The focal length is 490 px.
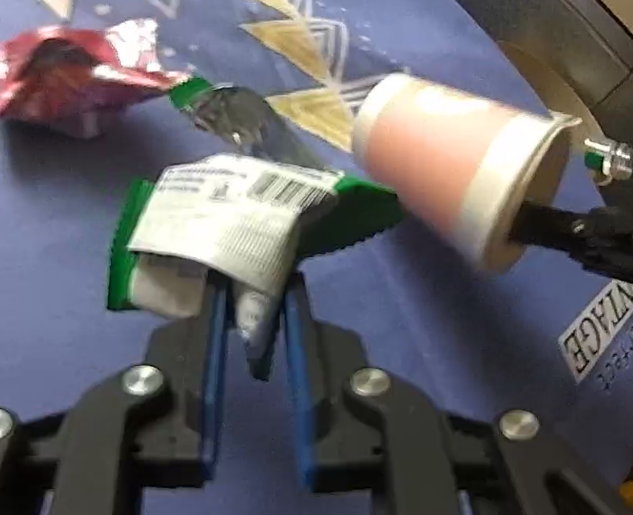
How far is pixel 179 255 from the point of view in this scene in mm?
112

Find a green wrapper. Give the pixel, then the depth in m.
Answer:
[236, 221], 0.113 m

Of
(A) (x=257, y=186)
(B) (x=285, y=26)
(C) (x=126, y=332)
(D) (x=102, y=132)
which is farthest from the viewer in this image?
(B) (x=285, y=26)

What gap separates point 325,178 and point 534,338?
0.703 ft

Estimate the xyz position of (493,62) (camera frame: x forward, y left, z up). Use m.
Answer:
(0.367, -0.153, 0.156)

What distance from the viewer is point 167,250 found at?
11.4 centimetres

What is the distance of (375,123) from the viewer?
206 mm

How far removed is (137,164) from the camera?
0.20m

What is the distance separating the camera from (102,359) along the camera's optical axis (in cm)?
16.0

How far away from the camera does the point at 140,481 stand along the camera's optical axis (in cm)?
6.7

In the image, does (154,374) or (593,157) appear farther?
(593,157)

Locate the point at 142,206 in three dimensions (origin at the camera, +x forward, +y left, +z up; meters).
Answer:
(0.126, 0.047, 0.013)

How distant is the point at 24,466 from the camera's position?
0.204 ft

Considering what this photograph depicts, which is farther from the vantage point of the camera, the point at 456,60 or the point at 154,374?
the point at 456,60

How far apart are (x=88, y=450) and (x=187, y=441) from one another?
0.01 meters

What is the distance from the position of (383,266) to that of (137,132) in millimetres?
131

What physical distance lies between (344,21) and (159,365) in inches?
10.80

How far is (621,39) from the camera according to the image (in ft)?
1.67
